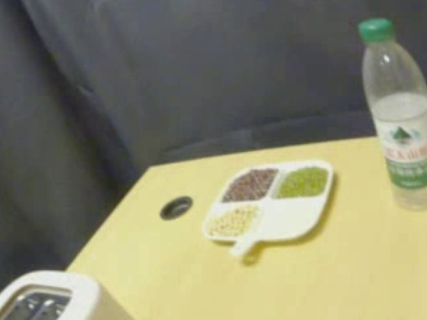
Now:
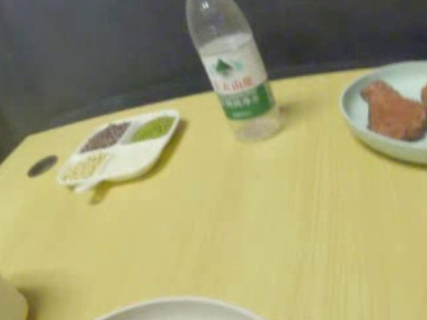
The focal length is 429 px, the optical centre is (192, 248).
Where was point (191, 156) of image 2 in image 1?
[351, 221]
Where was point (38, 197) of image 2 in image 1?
[181, 249]
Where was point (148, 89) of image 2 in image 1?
[281, 124]
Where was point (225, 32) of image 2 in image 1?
[401, 90]
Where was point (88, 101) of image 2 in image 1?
[215, 133]
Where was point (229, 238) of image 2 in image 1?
out of view
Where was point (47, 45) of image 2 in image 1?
[174, 72]
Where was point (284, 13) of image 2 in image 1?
out of view
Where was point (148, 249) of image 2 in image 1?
out of view
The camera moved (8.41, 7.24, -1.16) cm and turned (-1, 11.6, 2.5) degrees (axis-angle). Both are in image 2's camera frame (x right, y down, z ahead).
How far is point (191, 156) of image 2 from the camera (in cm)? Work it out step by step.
Same point in image 1: (351, 221)
Lens distortion: too large to triangulate
Depth: about 51.0 cm
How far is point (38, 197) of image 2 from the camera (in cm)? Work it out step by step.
Same point in image 1: (181, 249)
Lens distortion: too large to triangulate
Depth: about 57.0 cm
